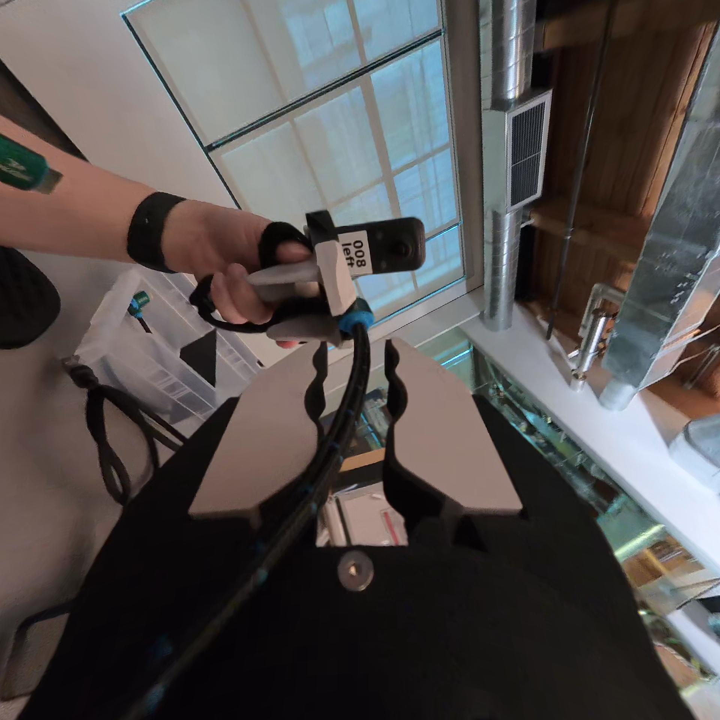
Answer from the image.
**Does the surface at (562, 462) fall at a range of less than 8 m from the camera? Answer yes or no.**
Yes.

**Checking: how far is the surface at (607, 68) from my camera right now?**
It's roughly 2.04 m from the lens.

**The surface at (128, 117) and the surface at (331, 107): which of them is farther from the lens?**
The surface at (331, 107), I'd say.

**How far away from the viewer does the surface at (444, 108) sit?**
It's 2.65 m away.

